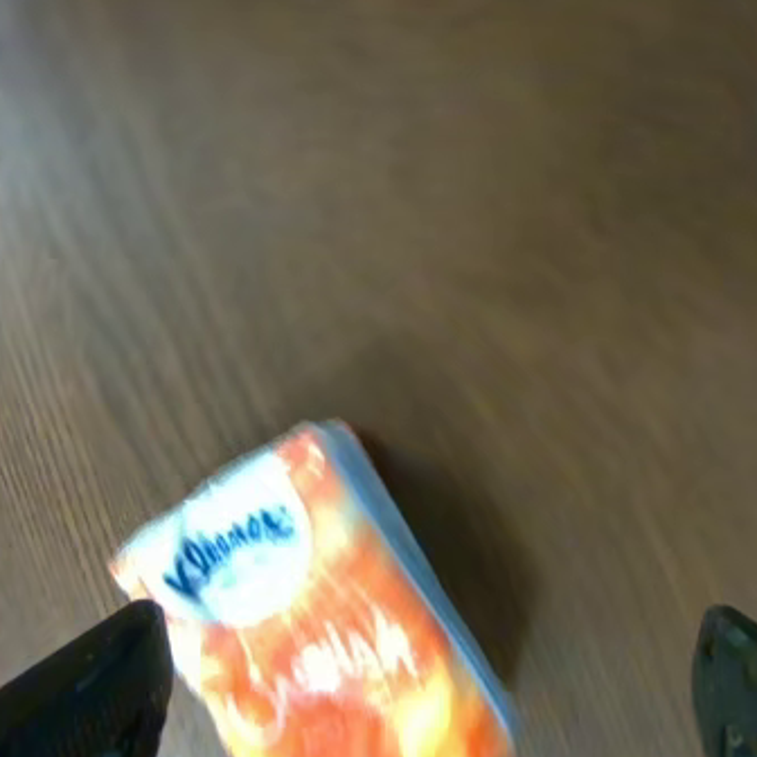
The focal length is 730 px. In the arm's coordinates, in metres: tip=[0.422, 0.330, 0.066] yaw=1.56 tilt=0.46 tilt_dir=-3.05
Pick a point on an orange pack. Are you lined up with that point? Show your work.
Orange pack: pixel (332, 665)
Spot straight below the gripper: (445, 536)
Gap right in the image ≈ -0.020 m
Gap up in the image ≈ -0.018 m
Image right, in the arm's axes = (cos(yaw), sin(yaw)) = (cos(1.56), sin(1.56)) = (0.011, 1.000)
Image up, in the arm's axes = (-sin(yaw), cos(yaw)) = (-1.000, 0.011)
Move = gap right * image right + gap up * image up = -0.020 * (0.011, 1.000) + (-0.018) * (-1.000, 0.011) = (0.018, -0.020) m
Target = tip + move = (0.422, 0.330) + (0.018, -0.020) = (0.440, 0.310) m
Distance to move = sqrt(0.018^2 + (-0.020)^2) = 0.027 m
Lined up (within 0.02 m)? 0.027 >= 0.02, so no
